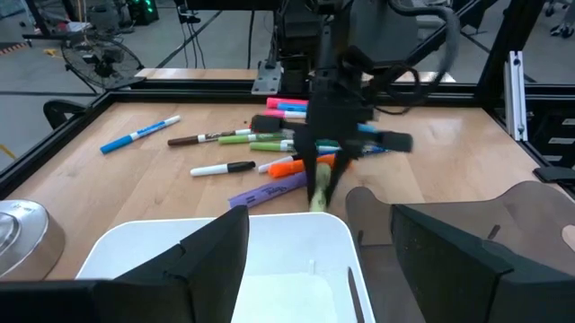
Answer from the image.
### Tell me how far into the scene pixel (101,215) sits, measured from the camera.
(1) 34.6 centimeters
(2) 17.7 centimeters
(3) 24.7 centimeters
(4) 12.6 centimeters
1

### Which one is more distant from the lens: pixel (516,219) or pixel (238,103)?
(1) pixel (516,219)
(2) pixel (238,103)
2

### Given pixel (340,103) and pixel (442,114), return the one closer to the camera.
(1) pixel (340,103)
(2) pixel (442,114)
1

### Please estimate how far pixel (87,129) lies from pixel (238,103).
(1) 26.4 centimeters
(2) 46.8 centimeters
1

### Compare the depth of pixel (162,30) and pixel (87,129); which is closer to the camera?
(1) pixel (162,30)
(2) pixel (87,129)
2

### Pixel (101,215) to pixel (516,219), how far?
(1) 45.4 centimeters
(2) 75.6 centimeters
1

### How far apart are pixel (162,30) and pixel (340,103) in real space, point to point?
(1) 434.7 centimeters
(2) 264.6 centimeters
1

